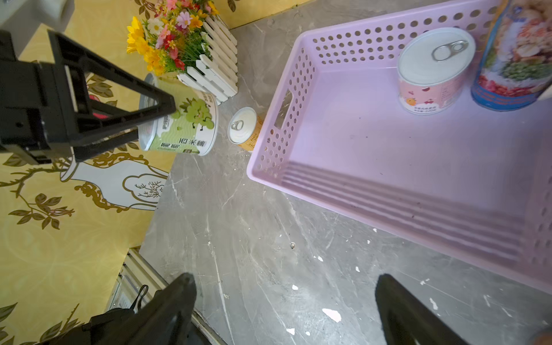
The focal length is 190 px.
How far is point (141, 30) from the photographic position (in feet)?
1.310

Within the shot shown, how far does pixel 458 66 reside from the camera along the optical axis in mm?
219

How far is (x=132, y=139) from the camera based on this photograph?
233 mm

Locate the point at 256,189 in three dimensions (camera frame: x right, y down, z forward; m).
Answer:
(-0.049, 0.031, 0.397)

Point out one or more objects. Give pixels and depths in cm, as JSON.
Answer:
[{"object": "green grape-labelled tin", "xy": [191, 125], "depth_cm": 21.1}, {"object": "small orange-labelled tin", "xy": [243, 128], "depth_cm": 38.1}, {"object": "white picket flower pot", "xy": [209, 68], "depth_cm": 45.6}]

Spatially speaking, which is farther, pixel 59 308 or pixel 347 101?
pixel 59 308

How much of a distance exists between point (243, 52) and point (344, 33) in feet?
1.189

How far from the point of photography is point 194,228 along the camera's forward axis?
457 millimetres

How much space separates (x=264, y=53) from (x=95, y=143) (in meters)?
0.435

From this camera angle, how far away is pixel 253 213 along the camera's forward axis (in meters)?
0.383

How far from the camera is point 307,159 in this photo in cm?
35.6

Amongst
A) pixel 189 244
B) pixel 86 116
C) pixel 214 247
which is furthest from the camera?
pixel 189 244

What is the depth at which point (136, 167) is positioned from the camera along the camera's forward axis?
56.3 centimetres

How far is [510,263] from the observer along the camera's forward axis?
0.648 ft

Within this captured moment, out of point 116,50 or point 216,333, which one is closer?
point 216,333

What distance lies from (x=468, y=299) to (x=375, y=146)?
196mm

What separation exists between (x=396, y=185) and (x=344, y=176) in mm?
73

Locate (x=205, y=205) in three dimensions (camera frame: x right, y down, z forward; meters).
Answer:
(-0.180, 0.071, 0.461)
